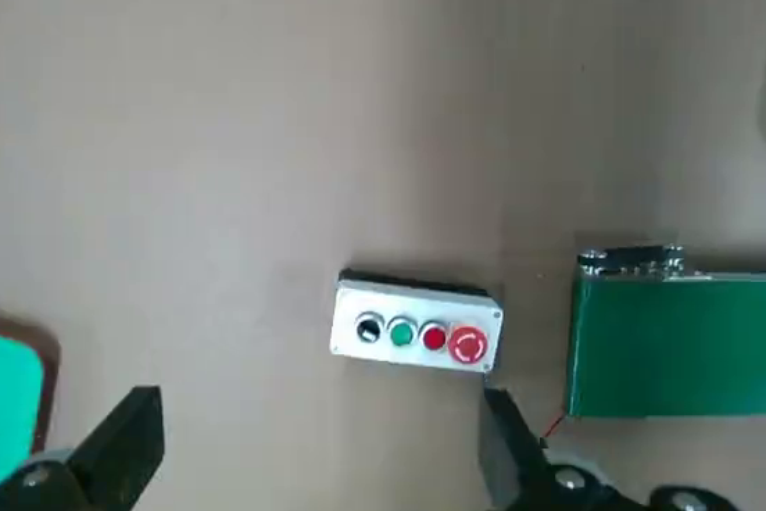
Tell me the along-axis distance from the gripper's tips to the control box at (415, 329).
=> 14.7in
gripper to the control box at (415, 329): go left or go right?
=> right
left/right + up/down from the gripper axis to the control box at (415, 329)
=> right: 2.5in and down: 4.1in
